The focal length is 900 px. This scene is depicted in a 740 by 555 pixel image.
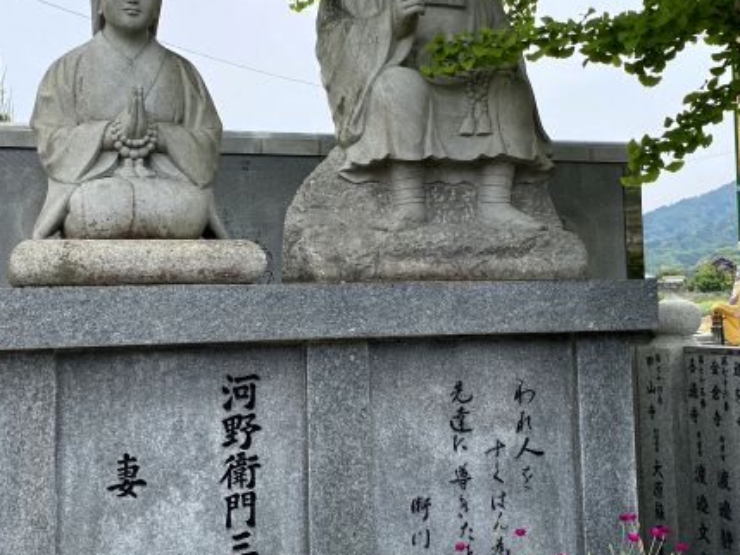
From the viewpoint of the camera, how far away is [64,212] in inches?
154

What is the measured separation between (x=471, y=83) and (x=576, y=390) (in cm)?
165

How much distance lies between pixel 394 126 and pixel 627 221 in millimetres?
4128

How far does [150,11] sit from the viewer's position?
4245 millimetres

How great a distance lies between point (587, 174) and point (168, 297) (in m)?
5.16

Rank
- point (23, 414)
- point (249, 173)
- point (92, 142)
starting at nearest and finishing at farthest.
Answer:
point (23, 414)
point (92, 142)
point (249, 173)

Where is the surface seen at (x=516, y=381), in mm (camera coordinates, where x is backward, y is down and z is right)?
(-4256, 486, 679)

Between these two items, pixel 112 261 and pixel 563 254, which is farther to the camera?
pixel 563 254

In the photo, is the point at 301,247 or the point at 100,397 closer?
the point at 100,397

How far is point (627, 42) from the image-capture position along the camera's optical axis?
3557 mm

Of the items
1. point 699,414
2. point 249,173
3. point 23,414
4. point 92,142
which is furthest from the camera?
point 249,173

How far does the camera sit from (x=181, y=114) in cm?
436

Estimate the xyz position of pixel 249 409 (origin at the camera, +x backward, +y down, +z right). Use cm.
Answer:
(-381, 56, -52)

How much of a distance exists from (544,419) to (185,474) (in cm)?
169

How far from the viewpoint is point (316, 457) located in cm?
384

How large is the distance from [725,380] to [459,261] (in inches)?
81.8

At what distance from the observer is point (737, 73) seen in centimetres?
394

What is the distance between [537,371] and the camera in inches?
169

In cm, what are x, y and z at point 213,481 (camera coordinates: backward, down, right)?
(-373, 85, -66)

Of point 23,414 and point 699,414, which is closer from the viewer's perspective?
point 23,414

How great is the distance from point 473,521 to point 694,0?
240 cm

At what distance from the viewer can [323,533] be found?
383 centimetres

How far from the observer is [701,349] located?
5677 millimetres
